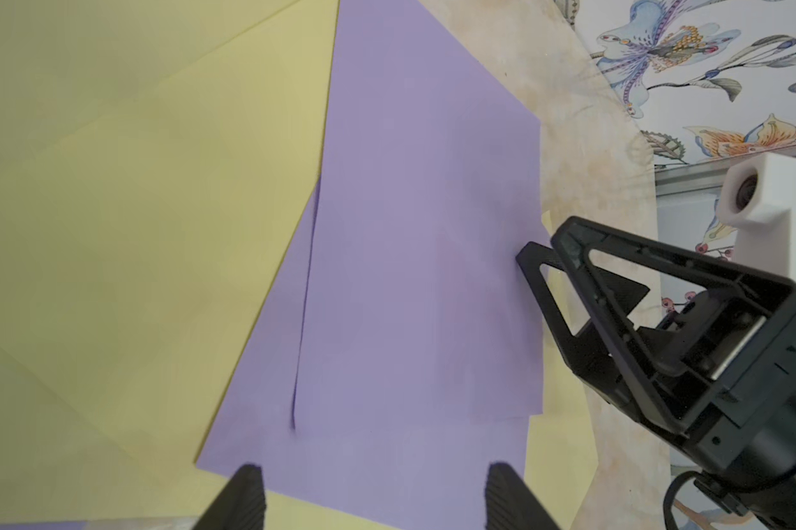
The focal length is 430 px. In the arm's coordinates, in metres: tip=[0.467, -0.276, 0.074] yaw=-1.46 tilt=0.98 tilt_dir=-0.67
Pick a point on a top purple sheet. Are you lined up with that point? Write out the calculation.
Top purple sheet: at (420, 271)
Going straight down, the gripper lands at: (241, 440)
Offset right in the image ≈ 0.090 m
Offset up in the image ≈ 0.056 m
Image right, in the arm's axes = (cos(yaw), sin(yaw)) = (cos(-1.46), sin(-1.46)) = (0.111, -0.994)
Image up, in the arm's axes = (-sin(yaw), cos(yaw)) = (0.994, 0.111)
Move = offset right * image right + offset up * image up = 0.090 * (0.111, -0.994) + 0.056 * (0.994, 0.111) = (0.066, -0.083) m
Target = tip + move = (0.467, -0.276) + (0.066, -0.083) = (0.533, -0.359) m
Distance to move = sqrt(0.066^2 + (-0.083)^2) = 0.106 m
Lined up (within 0.02 m)? 0.106 >= 0.02, so no
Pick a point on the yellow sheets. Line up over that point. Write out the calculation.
Yellow sheets: at (69, 172)
Going straight down, the gripper lands at: (241, 440)
Offset right in the image ≈ -0.052 m
Offset up in the image ≈ 0.070 m
Image right, in the arm's axes = (cos(yaw), sin(yaw)) = (cos(-1.46), sin(-1.46)) = (0.111, -0.994)
Image up, in the arm's axes = (-sin(yaw), cos(yaw)) = (0.994, 0.111)
Move = offset right * image right + offset up * image up = -0.052 * (0.111, -0.994) + 0.070 * (0.994, 0.111) = (0.064, 0.059) m
Target = tip + move = (0.467, -0.276) + (0.064, 0.059) = (0.531, -0.217) m
Distance to move = sqrt(0.064^2 + 0.059^2) = 0.087 m
Lined up to begin with (within 0.02 m)? 0.087 >= 0.02, so no
